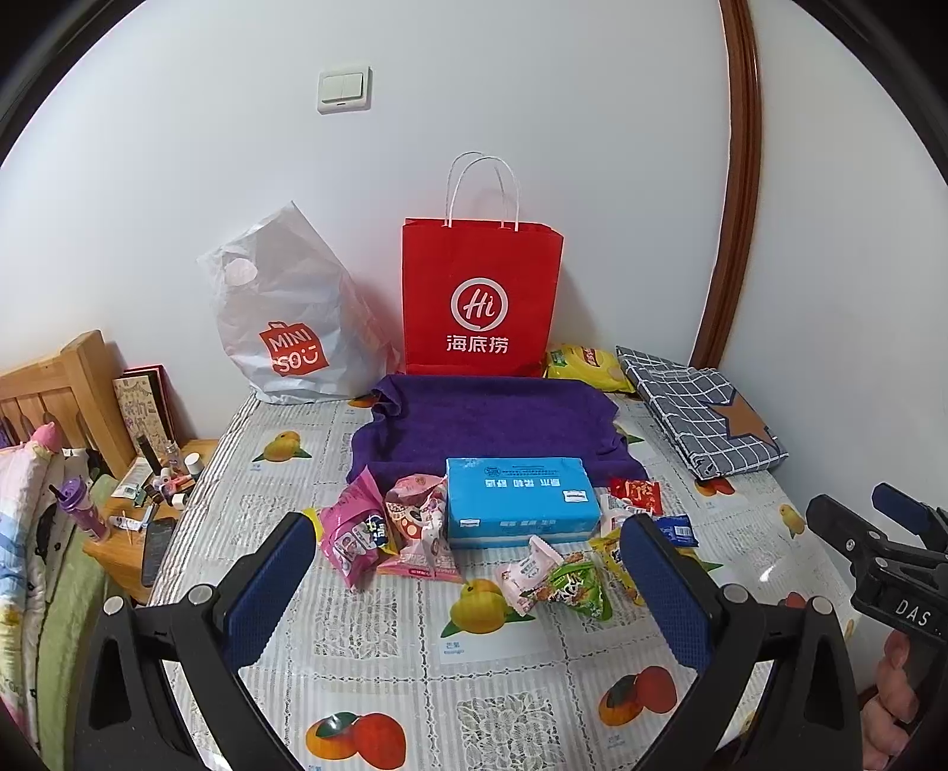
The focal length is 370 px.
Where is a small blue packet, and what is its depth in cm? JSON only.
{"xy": [676, 528], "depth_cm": 36.5}
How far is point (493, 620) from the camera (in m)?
0.292
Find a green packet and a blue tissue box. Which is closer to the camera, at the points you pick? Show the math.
Green packet: at (574, 585), depth ≈ 28.5 cm
Blue tissue box: at (502, 502), depth ≈ 34.5 cm
Comparison: 28.5 < 34.5
Closer to the camera: green packet
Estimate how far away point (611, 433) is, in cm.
47.5
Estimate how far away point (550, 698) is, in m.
0.230
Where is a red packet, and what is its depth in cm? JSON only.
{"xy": [640, 493], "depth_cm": 40.7}
